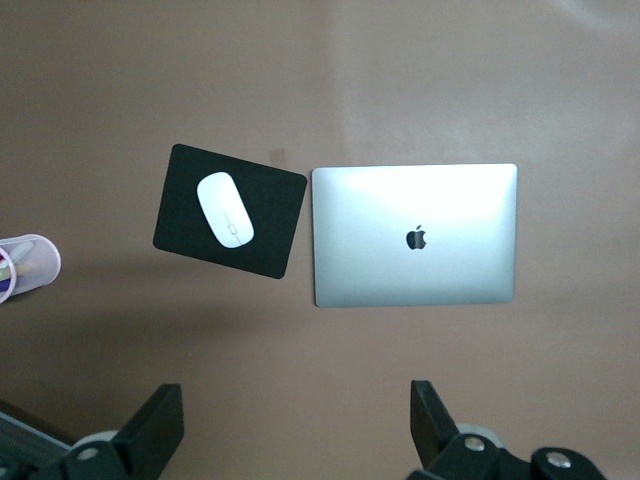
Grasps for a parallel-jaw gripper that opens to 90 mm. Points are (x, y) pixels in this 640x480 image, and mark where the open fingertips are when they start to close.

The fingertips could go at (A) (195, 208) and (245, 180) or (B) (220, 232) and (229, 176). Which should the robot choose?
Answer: A

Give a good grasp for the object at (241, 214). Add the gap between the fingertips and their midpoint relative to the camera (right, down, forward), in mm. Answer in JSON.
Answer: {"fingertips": [[203, 219], [250, 199]], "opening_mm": 76, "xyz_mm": [-144, -52, 577]}

